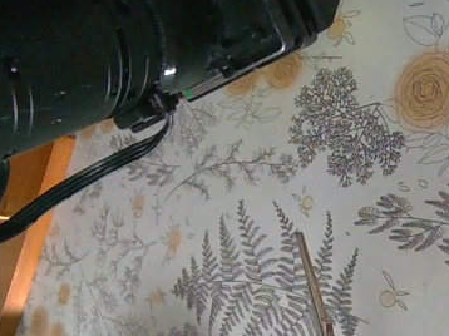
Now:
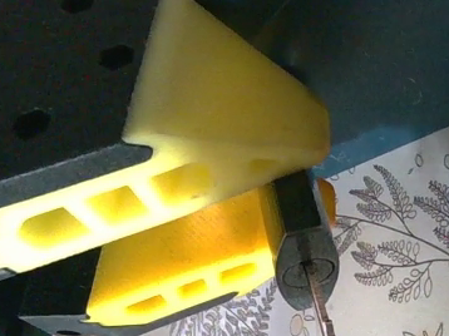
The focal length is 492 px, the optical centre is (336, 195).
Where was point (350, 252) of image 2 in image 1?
[437, 246]
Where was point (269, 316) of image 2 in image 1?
[349, 294]
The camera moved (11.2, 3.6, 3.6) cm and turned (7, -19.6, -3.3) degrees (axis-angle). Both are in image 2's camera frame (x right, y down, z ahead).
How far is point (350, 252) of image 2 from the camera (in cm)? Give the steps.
Same point in image 1: (437, 246)
Lens distortion: small
Without the rotation = (437, 246) rotated by (-7, 19.6, 3.3) degrees = (633, 333)
Parallax in x = 633 - 350 = 283 px
Pixels from centre = 633 - 336 = 297 px
Depth = (focal length * move right - pixels from centre * move ahead) / parallax = (492 * 11.2 - 297 * 3.6) / 283 = (5510.4 - 1069.2) / 283 = 4441.2 / 283 = 15.7 cm
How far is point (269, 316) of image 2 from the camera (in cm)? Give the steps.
Same point in image 1: (349, 294)
Lens distortion: small
Without the rotation = (349, 294) rotated by (-7, 19.6, 3.3) degrees = (521, 374)
Parallax in x = 521 - 269 = 252 px
Pixels from centre = 521 - 336 = 185 px
Depth = (focal length * move right - pixels from centre * move ahead) / parallax = (492 * 11.2 - 185 * 3.6) / 252 = (5510.4 - 666) / 252 = 4844.4 / 252 = 19.2 cm
